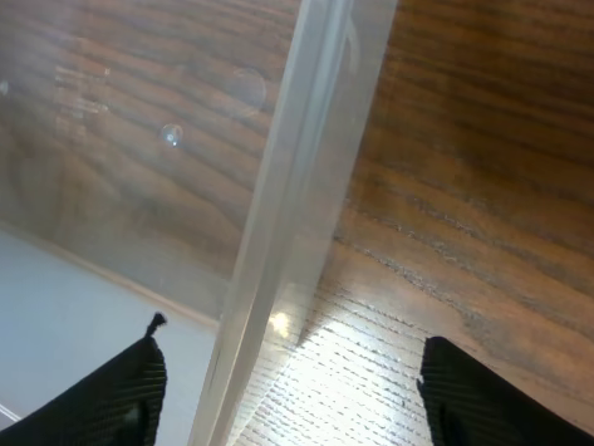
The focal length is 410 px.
(1) How far does the spot at (546, 265) lie from the point of view of this shot? In centimeters, please.
Solution: approximately 14.3 cm
(2) Compute the norm of the vector from the spot at (579, 21) to the spot at (546, 265). In centimeters, please.
Solution: approximately 8.2 cm
(3) Is the spot at (201, 201) at less than 8 cm from the camera?
Solution: no
(4) Quick check: how far is the spot at (9, 114) from the spot at (29, 190)? In centimeters, please.
Solution: approximately 4.5 cm
(5) Figure out the depth difference between the spot at (29, 190) and the closer spot at (579, 21)
In centimeters, please.
Solution: approximately 9.5 cm
(6) Would the spot at (490, 122) be farther from the viewpoint than the spot at (147, 319)?
Solution: no
